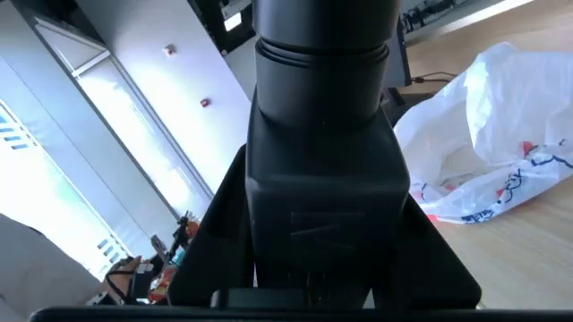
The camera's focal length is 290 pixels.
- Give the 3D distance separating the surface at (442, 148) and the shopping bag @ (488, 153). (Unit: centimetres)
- 11.3 cm
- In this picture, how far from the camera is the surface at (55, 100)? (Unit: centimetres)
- 228.3 cm
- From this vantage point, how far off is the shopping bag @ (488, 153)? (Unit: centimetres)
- 37.9 cm
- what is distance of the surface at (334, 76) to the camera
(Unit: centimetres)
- 6.4 cm
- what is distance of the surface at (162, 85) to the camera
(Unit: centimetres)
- 370.5 cm
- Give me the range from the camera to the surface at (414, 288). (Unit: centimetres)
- 6.7 cm
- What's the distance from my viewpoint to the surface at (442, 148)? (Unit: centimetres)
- 49.1 cm
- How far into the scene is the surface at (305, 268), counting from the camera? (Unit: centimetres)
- 8.0 cm
